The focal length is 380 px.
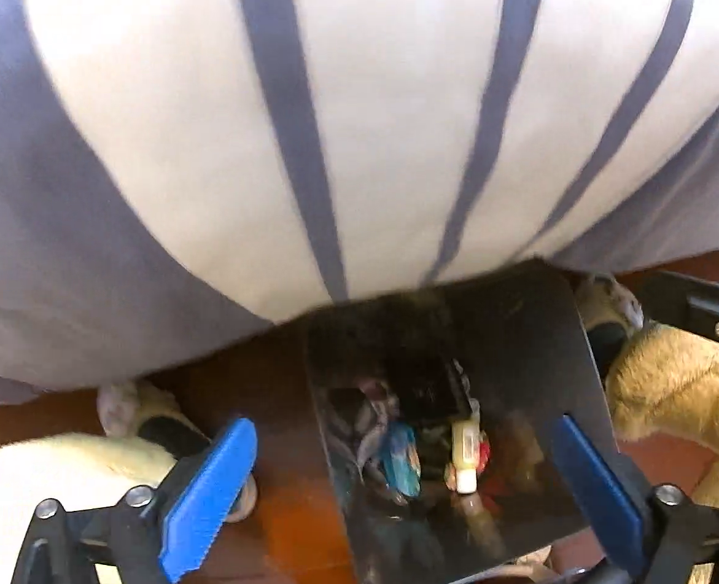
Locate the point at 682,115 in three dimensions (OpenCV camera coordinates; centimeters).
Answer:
(11.3, -6.8, 8.8)

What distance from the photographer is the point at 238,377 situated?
0.43 metres

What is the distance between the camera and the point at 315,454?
0.41 metres

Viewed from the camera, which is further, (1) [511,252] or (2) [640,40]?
(1) [511,252]

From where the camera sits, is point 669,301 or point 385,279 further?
point 385,279

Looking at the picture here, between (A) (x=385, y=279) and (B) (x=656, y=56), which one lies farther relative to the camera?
(A) (x=385, y=279)

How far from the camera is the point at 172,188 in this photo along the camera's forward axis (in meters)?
0.09

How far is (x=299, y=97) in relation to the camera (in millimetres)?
74

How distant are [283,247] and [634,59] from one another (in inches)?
4.98

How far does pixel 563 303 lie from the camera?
0.24 m

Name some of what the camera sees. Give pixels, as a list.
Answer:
- black bin (529, 339)

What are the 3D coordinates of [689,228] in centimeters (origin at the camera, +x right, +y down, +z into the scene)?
(21.5, -4.7, 17.8)

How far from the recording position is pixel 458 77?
77 mm

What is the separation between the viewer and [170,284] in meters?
0.12

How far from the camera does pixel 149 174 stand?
0.258ft

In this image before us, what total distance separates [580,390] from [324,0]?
10.24 inches

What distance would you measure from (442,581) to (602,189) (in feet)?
0.76

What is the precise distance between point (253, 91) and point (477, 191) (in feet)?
0.28
